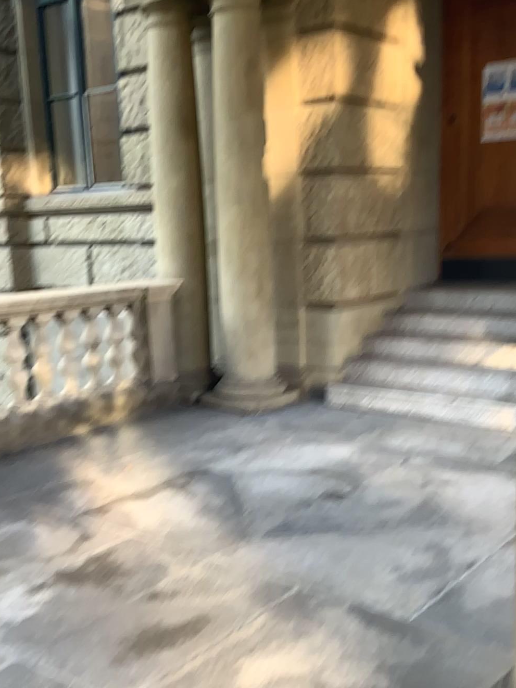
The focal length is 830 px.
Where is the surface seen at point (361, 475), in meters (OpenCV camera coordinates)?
(0.57, 0.72, 4.53)

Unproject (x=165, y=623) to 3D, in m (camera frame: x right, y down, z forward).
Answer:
(-0.34, 1.02, 2.98)

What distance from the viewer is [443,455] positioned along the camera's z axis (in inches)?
189

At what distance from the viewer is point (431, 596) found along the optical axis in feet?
10.3

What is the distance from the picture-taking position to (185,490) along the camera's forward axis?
14.5ft

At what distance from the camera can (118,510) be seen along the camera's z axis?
13.7 ft

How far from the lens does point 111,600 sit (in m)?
3.18

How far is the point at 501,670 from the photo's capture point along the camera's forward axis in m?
2.58

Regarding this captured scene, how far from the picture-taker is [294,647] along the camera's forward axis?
9.12 ft

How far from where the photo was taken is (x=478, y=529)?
3.77m

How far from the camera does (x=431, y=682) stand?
8.36ft
